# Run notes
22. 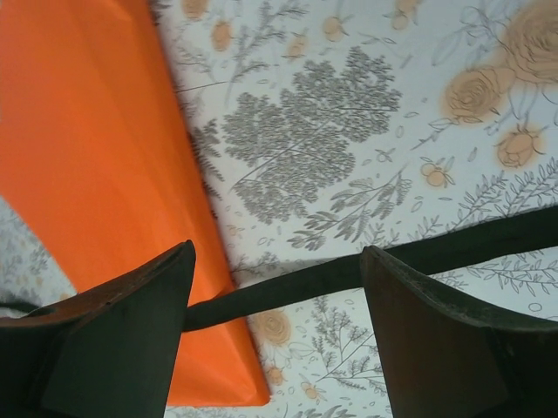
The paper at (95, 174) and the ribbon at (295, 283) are 0.208 metres apart.
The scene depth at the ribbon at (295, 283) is 0.275 metres.
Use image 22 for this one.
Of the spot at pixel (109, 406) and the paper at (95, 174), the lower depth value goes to the spot at pixel (109, 406).
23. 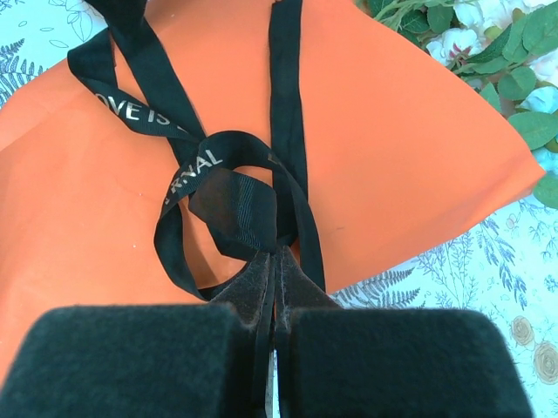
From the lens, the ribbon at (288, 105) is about 0.243 metres away.
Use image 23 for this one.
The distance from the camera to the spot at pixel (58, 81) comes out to 0.202 metres.
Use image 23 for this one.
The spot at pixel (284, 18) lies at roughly 0.246 metres from the camera.
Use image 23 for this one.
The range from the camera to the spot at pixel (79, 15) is 0.262 metres.
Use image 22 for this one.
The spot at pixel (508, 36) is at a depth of 0.183 metres.
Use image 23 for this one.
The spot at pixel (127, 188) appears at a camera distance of 0.207 metres.
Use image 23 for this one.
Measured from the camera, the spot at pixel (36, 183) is 0.191 metres away.
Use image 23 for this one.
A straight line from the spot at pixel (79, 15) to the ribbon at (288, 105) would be 0.179 metres long.
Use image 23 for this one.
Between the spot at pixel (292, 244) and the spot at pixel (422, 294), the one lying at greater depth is the spot at pixel (422, 294).
